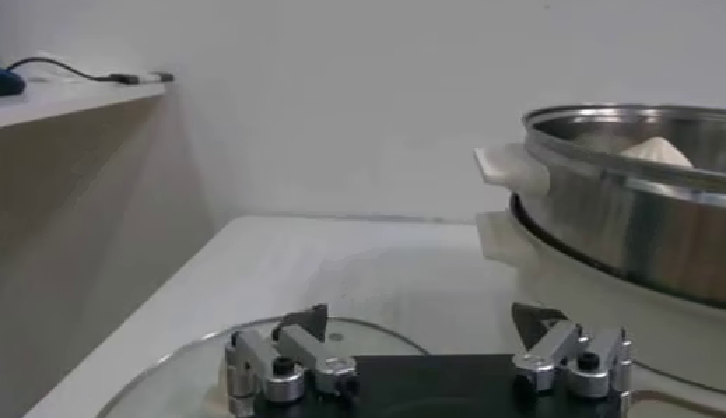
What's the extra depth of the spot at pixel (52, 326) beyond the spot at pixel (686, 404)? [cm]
From the camera, the spot at pixel (52, 326) is more distant than the spot at pixel (686, 404) by 64.6 cm.
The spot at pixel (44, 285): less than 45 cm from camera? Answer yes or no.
No.
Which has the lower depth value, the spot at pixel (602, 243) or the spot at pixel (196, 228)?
The nearer to the camera, of the spot at pixel (602, 243) and the spot at pixel (196, 228), is the spot at pixel (602, 243).
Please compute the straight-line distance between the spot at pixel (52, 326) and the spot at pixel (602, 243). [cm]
As the crow flies, the spot at pixel (52, 326) to the spot at pixel (602, 243) is 98.9 cm.
